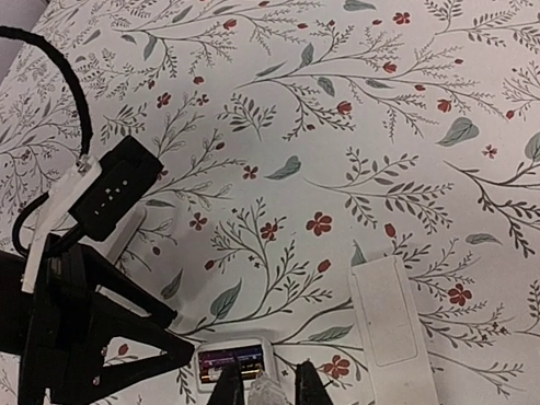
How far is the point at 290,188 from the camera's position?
0.268 metres

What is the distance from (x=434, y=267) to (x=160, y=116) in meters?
0.266

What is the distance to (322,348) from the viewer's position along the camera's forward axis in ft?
0.732

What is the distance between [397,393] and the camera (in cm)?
18.2

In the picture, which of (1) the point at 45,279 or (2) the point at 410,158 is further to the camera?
(2) the point at 410,158

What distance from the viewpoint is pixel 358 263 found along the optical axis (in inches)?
9.27

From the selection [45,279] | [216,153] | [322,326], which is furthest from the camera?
[216,153]

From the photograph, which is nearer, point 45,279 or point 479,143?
point 45,279

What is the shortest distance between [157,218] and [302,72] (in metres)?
0.171

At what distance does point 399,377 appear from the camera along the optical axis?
184 mm

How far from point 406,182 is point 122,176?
18.0 cm

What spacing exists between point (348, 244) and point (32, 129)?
411mm

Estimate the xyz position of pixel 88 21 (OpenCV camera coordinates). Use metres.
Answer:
(-0.269, -0.265, 0.461)

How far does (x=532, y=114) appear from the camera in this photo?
0.227 metres

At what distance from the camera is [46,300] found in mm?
145

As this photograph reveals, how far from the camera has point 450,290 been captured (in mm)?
210

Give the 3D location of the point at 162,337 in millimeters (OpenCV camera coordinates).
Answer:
(-60, 77, 196)

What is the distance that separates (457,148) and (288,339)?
174mm

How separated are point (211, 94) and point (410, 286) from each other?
230 mm

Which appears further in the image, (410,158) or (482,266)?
(410,158)

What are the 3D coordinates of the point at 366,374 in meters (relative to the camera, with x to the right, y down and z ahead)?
(0.059, 0.106, 0.209)

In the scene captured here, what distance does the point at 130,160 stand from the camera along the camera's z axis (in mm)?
177

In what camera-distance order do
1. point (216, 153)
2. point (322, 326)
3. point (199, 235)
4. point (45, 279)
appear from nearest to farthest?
point (45, 279)
point (322, 326)
point (199, 235)
point (216, 153)
